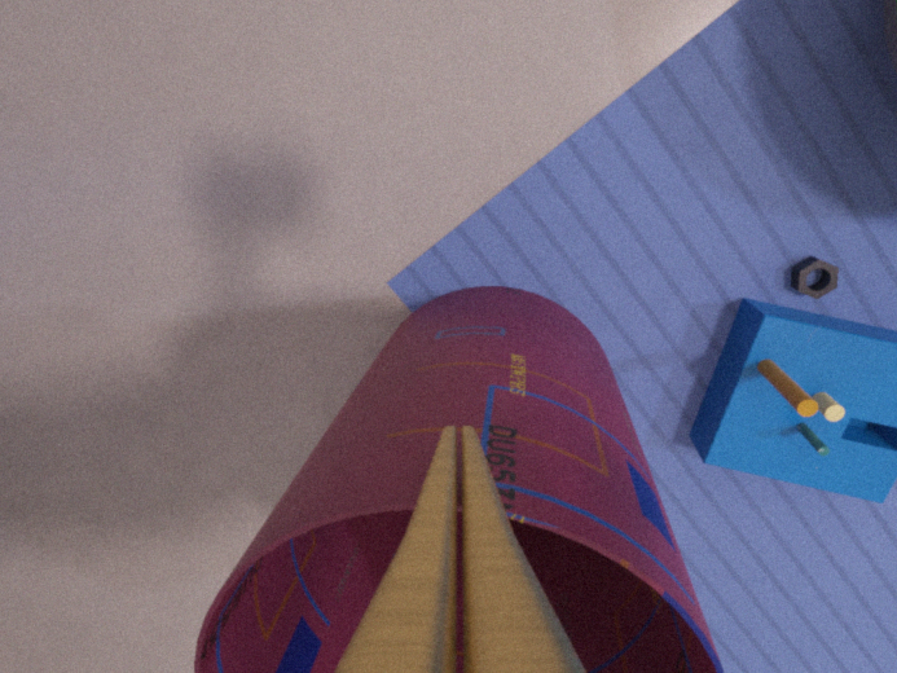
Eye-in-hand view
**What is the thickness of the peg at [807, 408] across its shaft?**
About 0.7 cm.

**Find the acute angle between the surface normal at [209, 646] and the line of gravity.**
About 90 deg.

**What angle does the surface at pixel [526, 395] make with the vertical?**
About 0 deg.

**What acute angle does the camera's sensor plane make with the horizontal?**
About 22 deg.

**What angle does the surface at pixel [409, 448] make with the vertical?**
About 0 deg.

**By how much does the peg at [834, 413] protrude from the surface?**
About 1.2 cm.

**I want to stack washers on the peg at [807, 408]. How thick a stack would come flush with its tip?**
About 3.9 cm.

